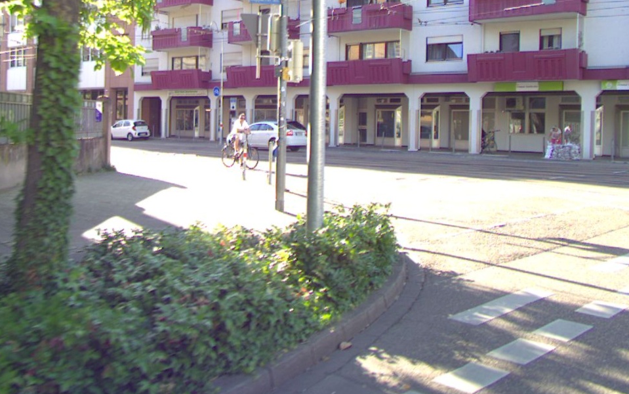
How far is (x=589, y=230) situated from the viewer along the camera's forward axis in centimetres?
1004

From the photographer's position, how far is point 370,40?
36652 mm

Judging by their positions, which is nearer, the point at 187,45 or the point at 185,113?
the point at 187,45

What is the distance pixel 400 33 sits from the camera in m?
35.3

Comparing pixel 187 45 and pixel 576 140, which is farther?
pixel 187 45

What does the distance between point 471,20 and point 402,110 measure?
299 inches

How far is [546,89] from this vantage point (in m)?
33.1

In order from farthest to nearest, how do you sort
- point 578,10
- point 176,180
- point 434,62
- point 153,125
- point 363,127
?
point 153,125 > point 363,127 > point 434,62 > point 578,10 > point 176,180

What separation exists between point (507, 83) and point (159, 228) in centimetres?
2705

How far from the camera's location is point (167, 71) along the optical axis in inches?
1719

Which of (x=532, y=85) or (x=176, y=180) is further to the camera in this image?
(x=532, y=85)

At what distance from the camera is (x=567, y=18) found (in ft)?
101

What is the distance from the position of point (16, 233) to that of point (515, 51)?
27353 mm

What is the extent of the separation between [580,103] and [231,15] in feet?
69.1

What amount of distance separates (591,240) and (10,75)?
196ft

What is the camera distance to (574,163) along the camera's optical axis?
25.4 metres

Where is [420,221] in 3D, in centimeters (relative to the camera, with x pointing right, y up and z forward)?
(162, -34, 1074)

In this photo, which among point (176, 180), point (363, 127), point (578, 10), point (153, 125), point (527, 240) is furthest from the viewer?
point (153, 125)

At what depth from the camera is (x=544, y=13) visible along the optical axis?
30922 millimetres

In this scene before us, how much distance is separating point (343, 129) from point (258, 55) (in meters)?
29.0

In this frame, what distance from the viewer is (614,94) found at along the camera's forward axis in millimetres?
33848

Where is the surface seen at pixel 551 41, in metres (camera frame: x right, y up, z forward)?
(11.76, 7.64, 34.46)

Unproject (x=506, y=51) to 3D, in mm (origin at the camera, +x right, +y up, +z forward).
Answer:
(8615, 6438, 30966)
